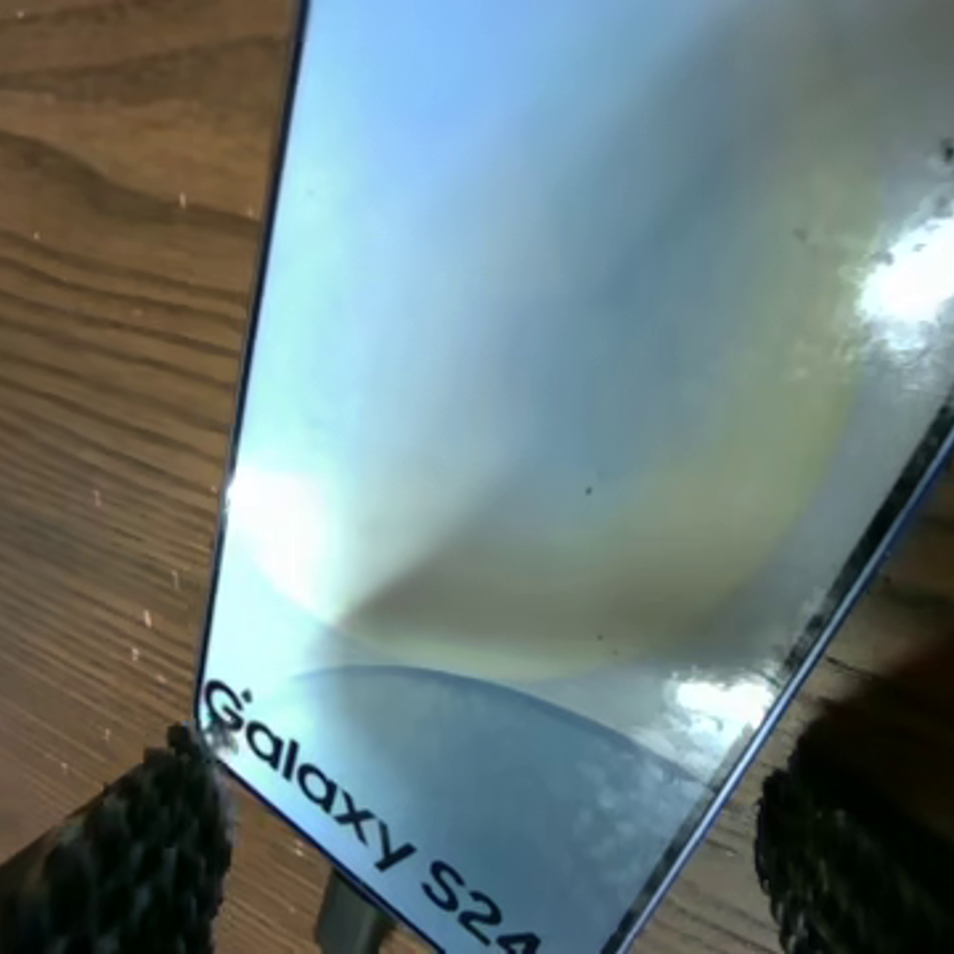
**Question:** Lateral shift needed to align the end effector with the phone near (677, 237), in centimetres? Leave out the unit. Count right as positive.
**Answer:** 1.4

**Question:** Need the vertical delta between the gripper's pointing axis and the phone in gripper coordinates. (in centimetres) Leave out the unit. Count up as positive.
**Answer:** 5.9

**Question:** How far in front of the end effector tip, along its axis, is the phone, in centimetres? Leave out the unit.
**Answer:** 0.6

